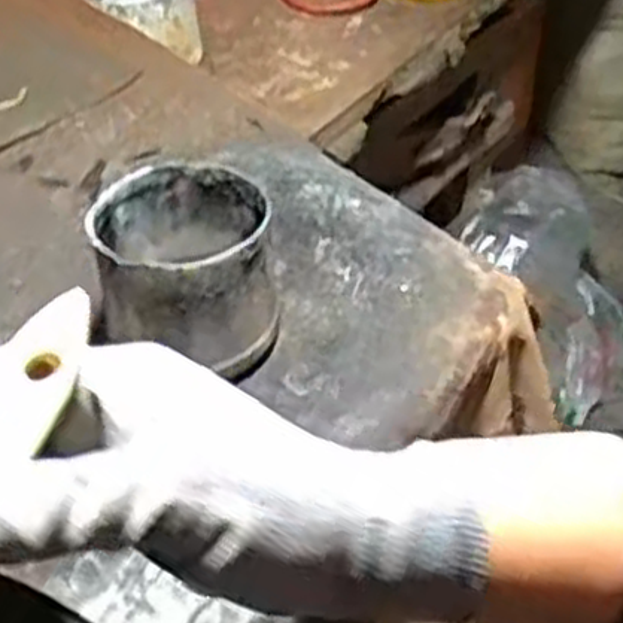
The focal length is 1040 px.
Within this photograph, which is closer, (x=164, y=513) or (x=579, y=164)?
(x=164, y=513)

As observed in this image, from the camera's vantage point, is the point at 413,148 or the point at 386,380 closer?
the point at 386,380

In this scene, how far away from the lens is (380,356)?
0.566 m

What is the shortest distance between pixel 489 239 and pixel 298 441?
89.4cm

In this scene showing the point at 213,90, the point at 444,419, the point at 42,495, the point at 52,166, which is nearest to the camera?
the point at 42,495

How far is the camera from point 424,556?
30.4 cm

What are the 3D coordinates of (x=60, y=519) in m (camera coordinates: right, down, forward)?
(-0.062, 0.051, 0.273)

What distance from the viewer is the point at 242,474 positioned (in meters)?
0.292

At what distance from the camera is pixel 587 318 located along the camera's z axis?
124.1 cm

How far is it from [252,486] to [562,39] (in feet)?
4.235

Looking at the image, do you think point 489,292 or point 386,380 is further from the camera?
point 489,292

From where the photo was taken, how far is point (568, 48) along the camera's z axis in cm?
147.9

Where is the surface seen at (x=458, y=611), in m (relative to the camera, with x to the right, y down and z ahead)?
(0.044, 0.089, 0.318)

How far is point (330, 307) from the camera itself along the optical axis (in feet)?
1.997

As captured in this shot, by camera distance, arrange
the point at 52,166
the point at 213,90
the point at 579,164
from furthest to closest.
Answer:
the point at 579,164, the point at 213,90, the point at 52,166

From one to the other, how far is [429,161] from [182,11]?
0.357 m

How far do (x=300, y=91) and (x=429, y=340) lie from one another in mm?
351

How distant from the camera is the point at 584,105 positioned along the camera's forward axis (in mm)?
1552

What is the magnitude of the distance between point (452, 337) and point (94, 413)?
30.8 cm

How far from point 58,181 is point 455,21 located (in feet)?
1.428

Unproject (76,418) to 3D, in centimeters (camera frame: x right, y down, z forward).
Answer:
(-6.3, 2.8, 29.5)

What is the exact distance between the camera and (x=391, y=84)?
0.876m

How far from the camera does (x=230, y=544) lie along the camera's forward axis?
279 millimetres
